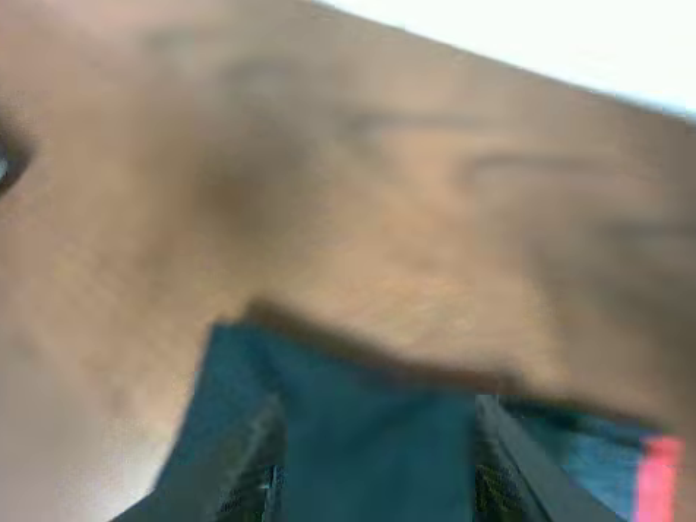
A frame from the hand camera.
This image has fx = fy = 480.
- viewer distance to the spot at (21, 106): 40.6 centimeters
- more remote of the spot at (100, 262) and the spot at (312, 448): the spot at (100, 262)
- the spot at (51, 356) observed depth: 32.7 centimeters
